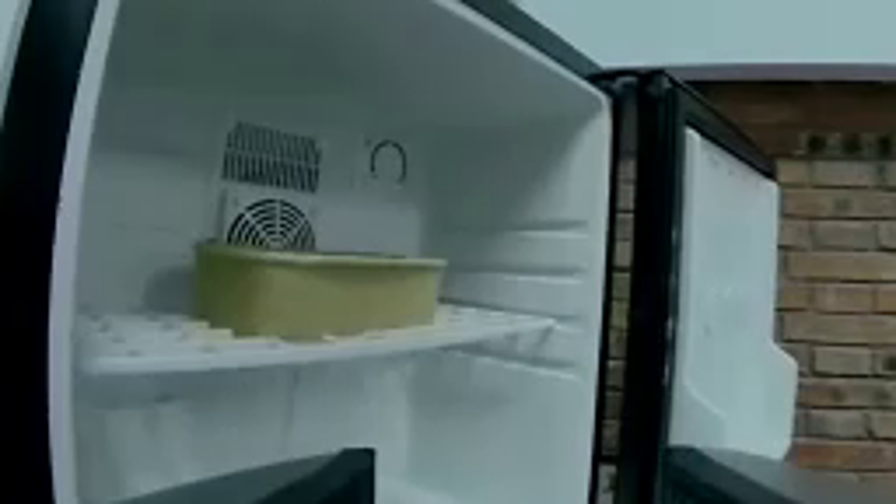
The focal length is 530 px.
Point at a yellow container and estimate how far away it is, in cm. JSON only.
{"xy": [243, 288], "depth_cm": 27.0}
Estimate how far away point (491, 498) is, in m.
0.460
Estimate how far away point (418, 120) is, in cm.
50.8
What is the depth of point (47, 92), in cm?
13.0
